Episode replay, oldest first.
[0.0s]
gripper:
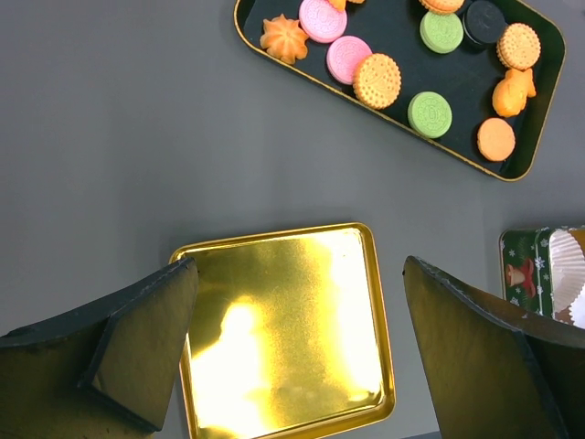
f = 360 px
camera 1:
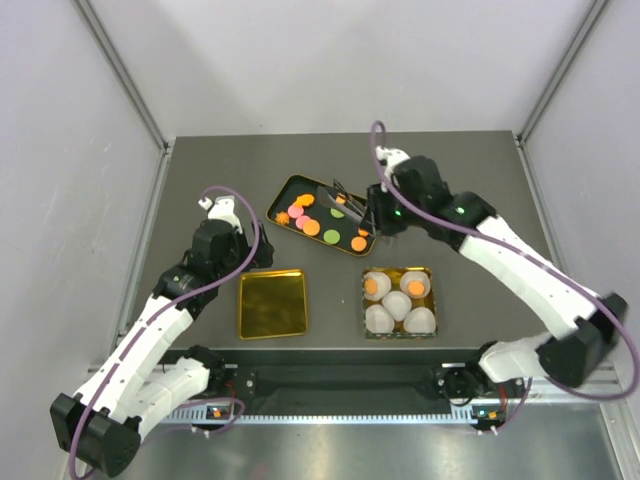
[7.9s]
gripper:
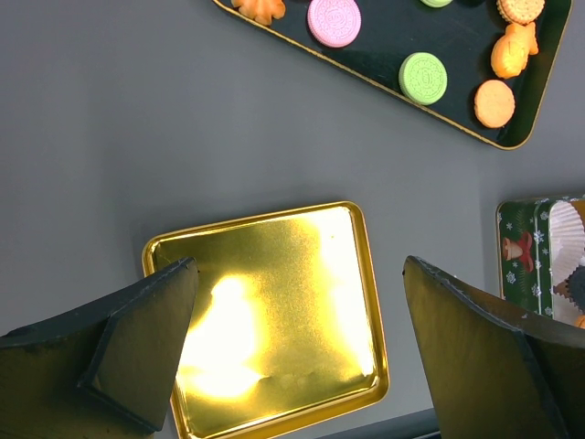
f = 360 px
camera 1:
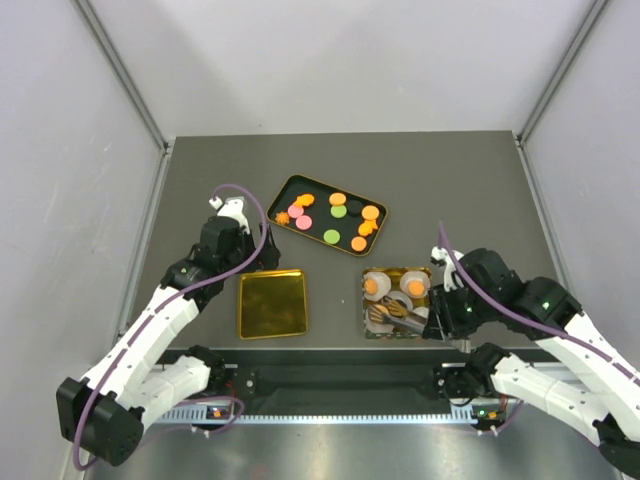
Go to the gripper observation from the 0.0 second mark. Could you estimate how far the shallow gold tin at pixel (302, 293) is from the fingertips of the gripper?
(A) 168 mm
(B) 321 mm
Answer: A
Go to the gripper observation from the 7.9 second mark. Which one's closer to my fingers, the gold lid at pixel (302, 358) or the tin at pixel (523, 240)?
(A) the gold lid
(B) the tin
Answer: A
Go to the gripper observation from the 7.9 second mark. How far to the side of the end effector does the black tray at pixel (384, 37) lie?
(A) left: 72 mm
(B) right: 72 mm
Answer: B
